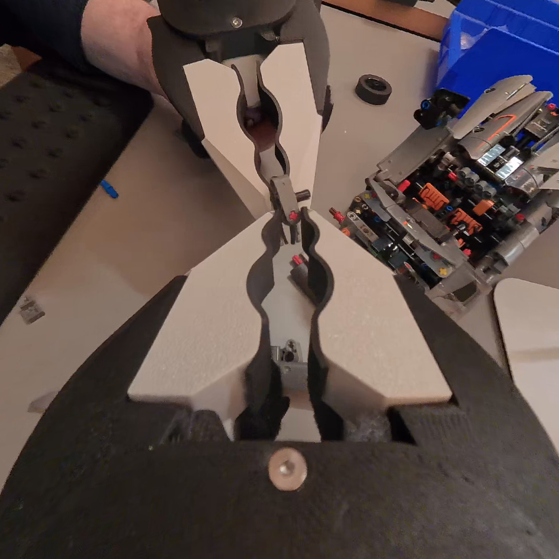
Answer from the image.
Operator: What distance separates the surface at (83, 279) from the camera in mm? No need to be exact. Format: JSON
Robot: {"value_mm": 213}
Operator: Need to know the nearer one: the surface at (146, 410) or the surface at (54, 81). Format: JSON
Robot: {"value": "surface at (146, 410)"}
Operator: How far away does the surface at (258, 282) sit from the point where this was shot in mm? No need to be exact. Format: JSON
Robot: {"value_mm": 99}
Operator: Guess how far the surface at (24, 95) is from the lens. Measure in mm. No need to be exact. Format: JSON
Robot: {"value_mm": 246}
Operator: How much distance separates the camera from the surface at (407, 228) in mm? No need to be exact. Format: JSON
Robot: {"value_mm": 169}
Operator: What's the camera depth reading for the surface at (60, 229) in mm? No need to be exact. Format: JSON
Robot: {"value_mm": 219}
